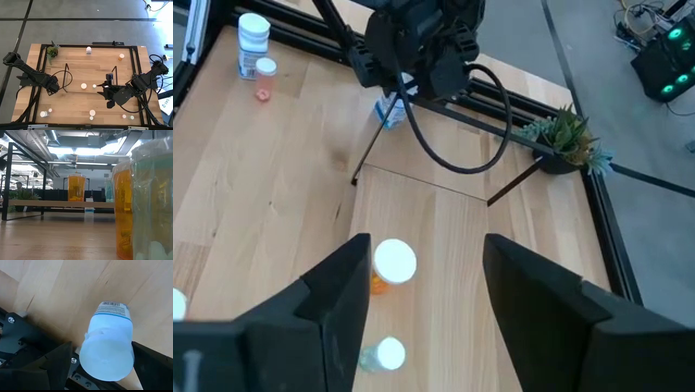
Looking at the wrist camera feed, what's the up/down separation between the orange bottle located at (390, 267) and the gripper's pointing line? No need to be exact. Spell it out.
Down one hundred thirty-five millimetres
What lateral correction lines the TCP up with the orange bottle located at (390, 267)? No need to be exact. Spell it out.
Left ten millimetres
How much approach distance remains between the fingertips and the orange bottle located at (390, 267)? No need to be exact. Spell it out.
Two hundred seven millimetres
